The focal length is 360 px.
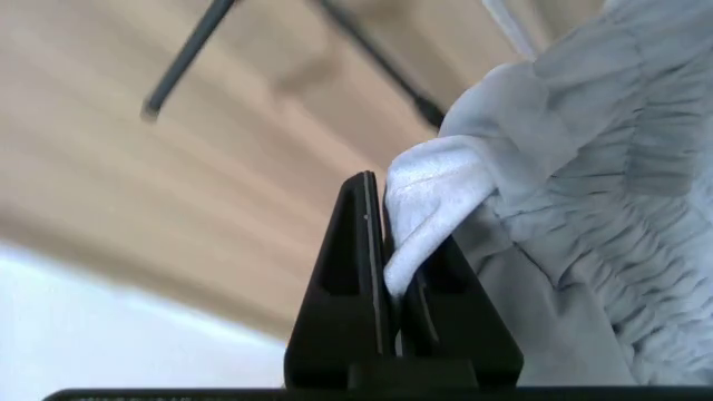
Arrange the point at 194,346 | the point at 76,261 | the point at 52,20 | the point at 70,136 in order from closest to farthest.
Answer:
the point at 52,20, the point at 70,136, the point at 76,261, the point at 194,346

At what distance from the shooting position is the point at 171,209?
3.259ft

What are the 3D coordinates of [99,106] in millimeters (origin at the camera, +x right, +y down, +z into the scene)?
(-530, -199, 762)

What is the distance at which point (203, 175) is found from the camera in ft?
2.971

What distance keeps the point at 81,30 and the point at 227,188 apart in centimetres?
43.6

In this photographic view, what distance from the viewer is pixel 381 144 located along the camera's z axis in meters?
0.844

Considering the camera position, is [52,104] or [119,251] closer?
[52,104]

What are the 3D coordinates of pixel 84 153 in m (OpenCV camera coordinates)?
(-0.628, -0.111, 0.849)

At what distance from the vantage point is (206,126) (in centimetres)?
80.0

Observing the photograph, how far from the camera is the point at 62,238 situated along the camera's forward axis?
1.017 metres

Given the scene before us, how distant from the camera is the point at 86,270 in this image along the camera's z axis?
1087 mm

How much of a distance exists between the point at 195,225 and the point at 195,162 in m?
0.245

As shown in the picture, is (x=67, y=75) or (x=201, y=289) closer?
(x=67, y=75)

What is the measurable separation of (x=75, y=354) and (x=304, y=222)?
739 millimetres

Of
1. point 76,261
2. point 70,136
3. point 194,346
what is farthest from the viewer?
point 194,346

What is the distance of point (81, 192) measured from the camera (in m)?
0.930

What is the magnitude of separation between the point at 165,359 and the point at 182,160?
2.357ft

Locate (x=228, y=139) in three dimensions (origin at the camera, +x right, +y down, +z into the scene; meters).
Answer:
(-0.278, -0.138, 0.829)

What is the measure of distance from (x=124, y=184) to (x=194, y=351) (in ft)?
2.412

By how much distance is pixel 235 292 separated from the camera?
1305 millimetres

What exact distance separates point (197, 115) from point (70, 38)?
247mm

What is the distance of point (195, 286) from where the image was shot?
1260mm

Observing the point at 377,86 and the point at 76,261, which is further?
the point at 76,261
